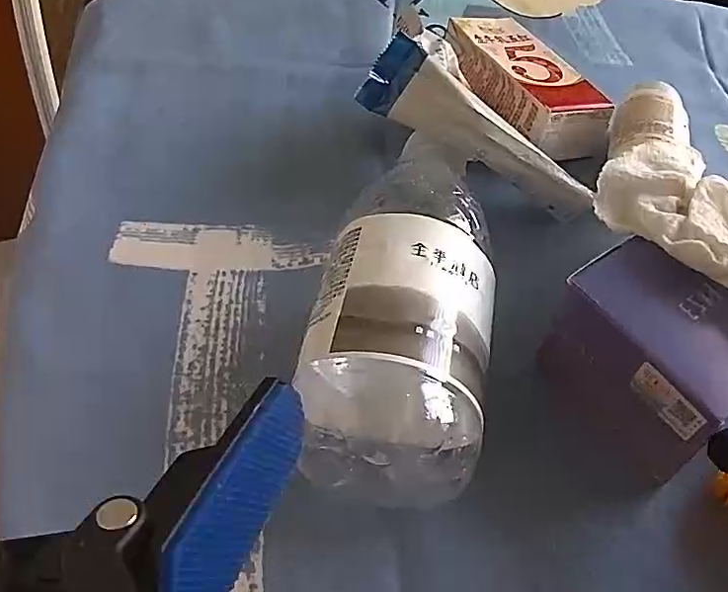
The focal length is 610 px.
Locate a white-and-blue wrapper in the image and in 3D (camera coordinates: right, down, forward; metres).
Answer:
(463, 126), at (0.045, -0.078, 0.271)

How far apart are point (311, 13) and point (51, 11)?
32.33 inches

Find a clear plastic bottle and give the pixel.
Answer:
[399, 334]

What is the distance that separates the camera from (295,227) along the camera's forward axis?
294 mm

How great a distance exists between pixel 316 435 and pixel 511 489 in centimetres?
8.0

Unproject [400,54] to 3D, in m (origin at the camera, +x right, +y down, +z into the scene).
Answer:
(0.014, -0.113, 0.272)

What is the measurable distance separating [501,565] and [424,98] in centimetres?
20.3

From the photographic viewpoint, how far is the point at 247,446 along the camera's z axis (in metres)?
0.101

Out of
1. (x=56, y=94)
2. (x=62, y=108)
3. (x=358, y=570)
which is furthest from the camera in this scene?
(x=56, y=94)

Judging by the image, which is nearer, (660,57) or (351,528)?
(351,528)

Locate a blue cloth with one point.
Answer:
(157, 126)

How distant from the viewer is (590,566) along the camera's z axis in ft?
0.640

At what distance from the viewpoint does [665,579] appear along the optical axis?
0.189 metres

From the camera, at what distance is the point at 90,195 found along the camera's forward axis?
302 millimetres

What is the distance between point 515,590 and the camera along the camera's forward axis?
192 mm

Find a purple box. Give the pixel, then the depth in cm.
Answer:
(663, 354), 19.0 cm

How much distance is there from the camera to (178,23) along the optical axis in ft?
1.267

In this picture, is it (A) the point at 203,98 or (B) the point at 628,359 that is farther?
(A) the point at 203,98

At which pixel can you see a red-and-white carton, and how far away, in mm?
(534, 82), 312 mm

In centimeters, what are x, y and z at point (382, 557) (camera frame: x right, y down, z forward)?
(0.2, 9.1, 20.0)

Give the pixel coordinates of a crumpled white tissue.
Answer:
(692, 206)

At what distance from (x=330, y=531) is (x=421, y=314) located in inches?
3.34

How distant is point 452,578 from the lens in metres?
0.195
